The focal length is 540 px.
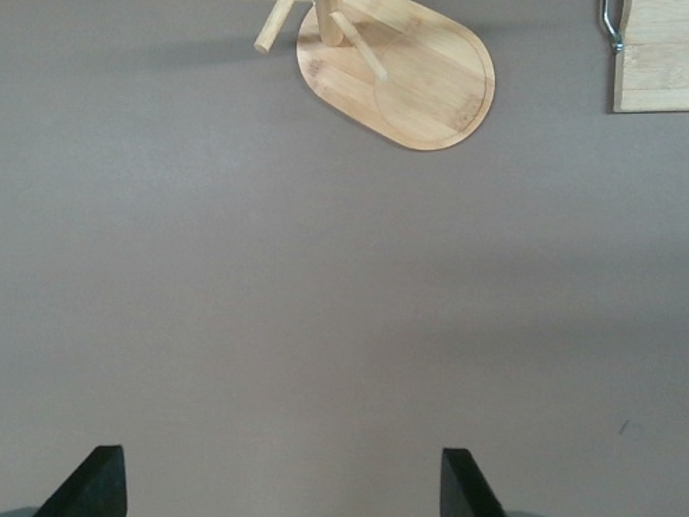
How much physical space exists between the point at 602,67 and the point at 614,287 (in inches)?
9.49

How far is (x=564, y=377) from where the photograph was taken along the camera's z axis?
2.070 feet

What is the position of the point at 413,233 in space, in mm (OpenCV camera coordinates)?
(77, -28, 612)

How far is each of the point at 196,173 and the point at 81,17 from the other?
21.2 cm

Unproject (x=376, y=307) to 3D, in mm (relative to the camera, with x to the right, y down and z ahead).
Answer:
(36, 56, 621)

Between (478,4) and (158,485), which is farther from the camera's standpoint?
(158,485)

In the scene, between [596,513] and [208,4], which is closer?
[208,4]

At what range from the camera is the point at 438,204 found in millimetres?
608

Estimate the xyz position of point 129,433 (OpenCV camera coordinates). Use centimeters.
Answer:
(-26.4, 21.4, 63.8)

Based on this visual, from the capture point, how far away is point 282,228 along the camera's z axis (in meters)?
0.611

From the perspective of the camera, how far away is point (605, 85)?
595 millimetres

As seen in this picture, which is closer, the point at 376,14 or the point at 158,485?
the point at 376,14

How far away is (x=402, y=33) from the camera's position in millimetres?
578

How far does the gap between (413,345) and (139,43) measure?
459 millimetres

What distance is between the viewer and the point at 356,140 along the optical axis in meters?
0.600

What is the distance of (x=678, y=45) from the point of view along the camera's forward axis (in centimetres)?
57.5

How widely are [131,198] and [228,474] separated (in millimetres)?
352

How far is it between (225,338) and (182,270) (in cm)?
9.4

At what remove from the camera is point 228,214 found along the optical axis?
1.997ft

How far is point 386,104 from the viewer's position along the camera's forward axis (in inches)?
23.10

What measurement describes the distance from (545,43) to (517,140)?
10.4 centimetres
